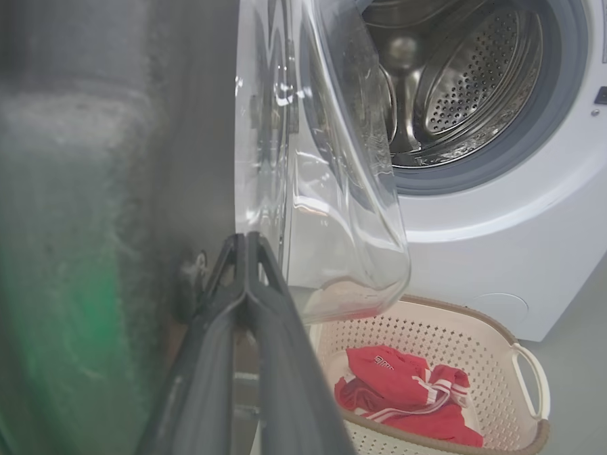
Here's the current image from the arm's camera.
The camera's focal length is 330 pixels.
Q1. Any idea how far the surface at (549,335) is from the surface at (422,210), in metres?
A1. 0.426 meters

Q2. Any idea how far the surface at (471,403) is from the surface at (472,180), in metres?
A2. 0.360 meters

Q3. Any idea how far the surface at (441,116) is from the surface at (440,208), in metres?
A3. 0.399 meters

